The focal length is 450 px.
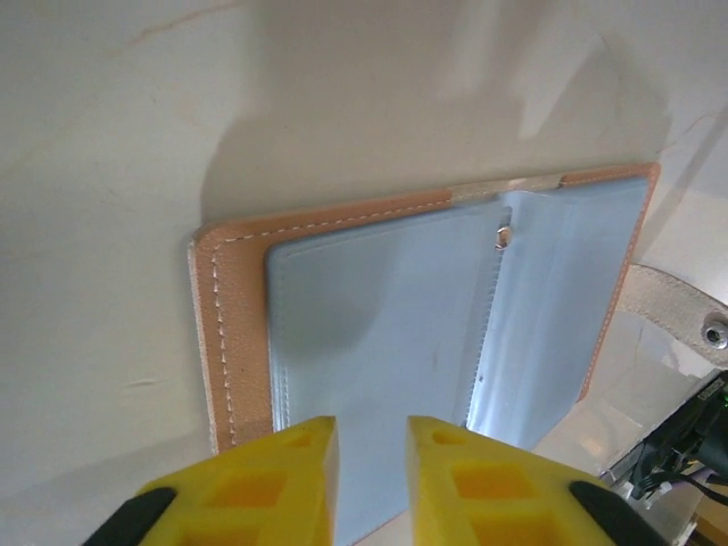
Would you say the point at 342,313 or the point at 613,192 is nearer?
the point at 342,313

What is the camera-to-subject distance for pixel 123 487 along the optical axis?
3.44 inches

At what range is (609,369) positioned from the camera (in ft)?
0.72

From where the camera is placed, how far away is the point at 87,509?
0.278ft

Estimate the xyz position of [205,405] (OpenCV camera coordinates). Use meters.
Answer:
(-0.032, 0.027, 0.091)

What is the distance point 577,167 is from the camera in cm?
13.4

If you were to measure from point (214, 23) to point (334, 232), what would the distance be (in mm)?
39

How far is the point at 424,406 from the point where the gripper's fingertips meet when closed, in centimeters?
3.1

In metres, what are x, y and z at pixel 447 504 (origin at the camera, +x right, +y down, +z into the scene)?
(0.011, 0.031, 0.060)

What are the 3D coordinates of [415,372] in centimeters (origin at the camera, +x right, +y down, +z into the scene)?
(1.3, 2.5, 11.3)

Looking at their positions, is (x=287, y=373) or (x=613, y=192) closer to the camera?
(x=287, y=373)

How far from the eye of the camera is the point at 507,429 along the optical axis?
0.492 feet

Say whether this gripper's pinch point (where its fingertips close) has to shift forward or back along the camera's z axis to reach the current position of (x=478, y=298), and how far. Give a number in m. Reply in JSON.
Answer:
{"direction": "forward", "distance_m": 0.025}

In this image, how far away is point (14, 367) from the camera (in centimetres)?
6.8

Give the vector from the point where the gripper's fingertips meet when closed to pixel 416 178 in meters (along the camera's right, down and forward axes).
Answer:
(0.010, -0.056, 0.005)

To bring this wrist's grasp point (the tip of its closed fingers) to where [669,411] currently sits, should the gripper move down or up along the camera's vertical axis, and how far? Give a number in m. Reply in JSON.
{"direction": "down", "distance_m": 0.072}

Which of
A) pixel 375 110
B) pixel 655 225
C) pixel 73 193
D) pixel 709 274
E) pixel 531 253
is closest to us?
pixel 73 193

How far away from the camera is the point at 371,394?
0.350 feet

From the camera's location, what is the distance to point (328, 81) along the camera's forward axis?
7.8 cm

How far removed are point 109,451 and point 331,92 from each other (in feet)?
0.25

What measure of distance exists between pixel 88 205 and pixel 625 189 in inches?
5.66

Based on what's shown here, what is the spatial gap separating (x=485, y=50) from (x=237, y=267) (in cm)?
7.0

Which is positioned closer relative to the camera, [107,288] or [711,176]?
[107,288]

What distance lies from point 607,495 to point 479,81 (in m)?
0.08

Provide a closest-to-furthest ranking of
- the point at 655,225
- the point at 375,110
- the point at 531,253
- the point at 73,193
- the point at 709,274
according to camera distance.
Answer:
the point at 73,193 → the point at 375,110 → the point at 531,253 → the point at 655,225 → the point at 709,274

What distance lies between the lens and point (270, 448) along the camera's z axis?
0.251 feet
